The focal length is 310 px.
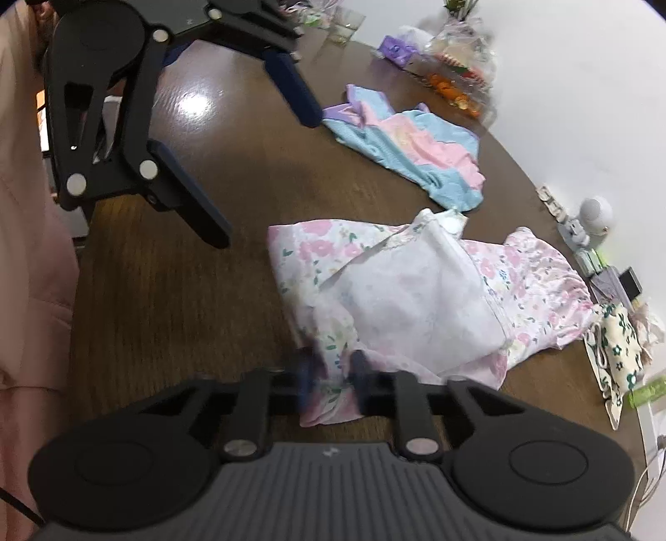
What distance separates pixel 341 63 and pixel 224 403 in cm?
67.5

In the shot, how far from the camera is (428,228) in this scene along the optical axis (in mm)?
202

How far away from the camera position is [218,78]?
12.76 inches

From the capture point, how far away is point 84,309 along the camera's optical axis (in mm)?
133

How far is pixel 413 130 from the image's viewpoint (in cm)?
38.1

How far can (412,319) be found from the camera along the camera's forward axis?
176 millimetres

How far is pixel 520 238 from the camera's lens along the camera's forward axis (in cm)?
33.0

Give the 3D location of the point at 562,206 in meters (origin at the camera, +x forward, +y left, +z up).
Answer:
(0.554, -0.525, 0.175)

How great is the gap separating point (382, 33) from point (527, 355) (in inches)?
61.09

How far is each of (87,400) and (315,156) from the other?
27.5 cm

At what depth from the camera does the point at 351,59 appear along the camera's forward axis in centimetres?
58.6

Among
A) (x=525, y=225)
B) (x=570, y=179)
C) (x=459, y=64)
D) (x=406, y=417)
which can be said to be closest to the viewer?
(x=406, y=417)

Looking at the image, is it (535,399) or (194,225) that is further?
(535,399)

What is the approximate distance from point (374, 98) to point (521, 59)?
23.23 inches

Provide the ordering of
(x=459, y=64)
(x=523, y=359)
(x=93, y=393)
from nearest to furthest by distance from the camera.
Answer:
(x=93, y=393), (x=523, y=359), (x=459, y=64)

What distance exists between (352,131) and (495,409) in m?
0.331

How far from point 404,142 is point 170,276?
0.325 meters

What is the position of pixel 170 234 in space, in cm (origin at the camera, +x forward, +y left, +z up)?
(18.1, 10.6, 3.2)

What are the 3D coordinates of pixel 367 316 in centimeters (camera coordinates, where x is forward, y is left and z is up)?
(17.2, -1.9, -1.9)

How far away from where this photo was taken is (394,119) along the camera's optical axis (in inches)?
15.16

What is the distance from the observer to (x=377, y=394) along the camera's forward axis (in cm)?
9.3

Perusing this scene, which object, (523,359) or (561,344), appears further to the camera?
(561,344)

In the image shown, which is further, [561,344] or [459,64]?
[459,64]
